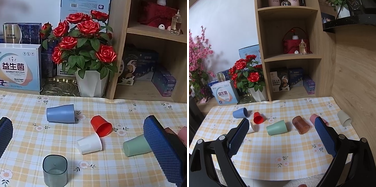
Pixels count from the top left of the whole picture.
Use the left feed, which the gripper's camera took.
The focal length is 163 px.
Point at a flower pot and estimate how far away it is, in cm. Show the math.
Pixel: (91, 81)
Opposite edges: (77, 83), (106, 84)
Size in the image = √((106 − 77)² + (84 − 83)²) = 29 px
Real size ≈ 13.4 cm
Depth = focal length × real size / size in the image = 163 × 13.4 / 29 = 75.3 cm
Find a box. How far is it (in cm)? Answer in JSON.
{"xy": [14, 66], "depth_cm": 77.7}
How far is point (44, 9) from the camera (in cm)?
93.0
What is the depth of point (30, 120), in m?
0.603
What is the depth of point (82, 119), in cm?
64.0
